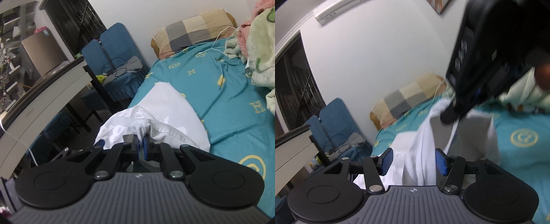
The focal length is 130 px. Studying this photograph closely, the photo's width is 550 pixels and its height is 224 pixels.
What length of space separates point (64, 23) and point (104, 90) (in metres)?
1.61

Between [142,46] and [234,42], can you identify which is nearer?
[234,42]

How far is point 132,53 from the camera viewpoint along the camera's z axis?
1.34 meters

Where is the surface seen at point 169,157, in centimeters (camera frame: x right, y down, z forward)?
(1.8, 3.1, 7.3)

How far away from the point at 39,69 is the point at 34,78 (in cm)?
39.7

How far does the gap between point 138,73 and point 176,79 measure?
624 millimetres

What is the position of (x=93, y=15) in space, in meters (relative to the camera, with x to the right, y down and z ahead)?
(-0.606, -1.186, 1.279)

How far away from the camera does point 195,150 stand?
3.17 inches

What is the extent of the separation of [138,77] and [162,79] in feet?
1.70

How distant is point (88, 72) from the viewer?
2.860ft

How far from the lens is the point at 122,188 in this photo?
4.7cm

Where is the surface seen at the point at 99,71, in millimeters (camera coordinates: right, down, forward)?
(-494, -449, 1496)

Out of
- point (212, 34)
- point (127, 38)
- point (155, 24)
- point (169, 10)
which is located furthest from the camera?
point (127, 38)

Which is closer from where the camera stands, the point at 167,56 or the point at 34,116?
the point at 34,116

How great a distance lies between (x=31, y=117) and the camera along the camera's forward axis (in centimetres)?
50.5

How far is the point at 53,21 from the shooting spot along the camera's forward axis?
1.48 m

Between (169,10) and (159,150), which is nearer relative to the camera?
(159,150)

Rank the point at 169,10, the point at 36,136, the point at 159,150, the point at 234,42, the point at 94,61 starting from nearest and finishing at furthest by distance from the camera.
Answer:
the point at 159,150, the point at 234,42, the point at 36,136, the point at 169,10, the point at 94,61

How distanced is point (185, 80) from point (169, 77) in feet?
0.39

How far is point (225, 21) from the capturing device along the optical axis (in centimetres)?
65.8

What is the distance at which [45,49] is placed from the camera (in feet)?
4.78

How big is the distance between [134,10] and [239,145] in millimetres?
1394

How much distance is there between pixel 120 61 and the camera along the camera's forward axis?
1.43 meters
